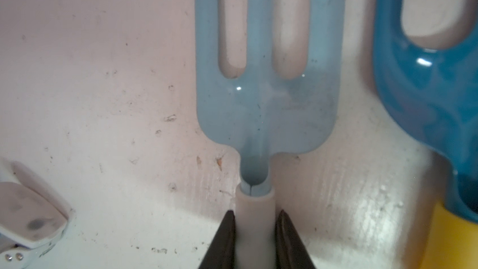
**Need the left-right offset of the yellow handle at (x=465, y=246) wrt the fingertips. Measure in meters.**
0.072 meters to the right

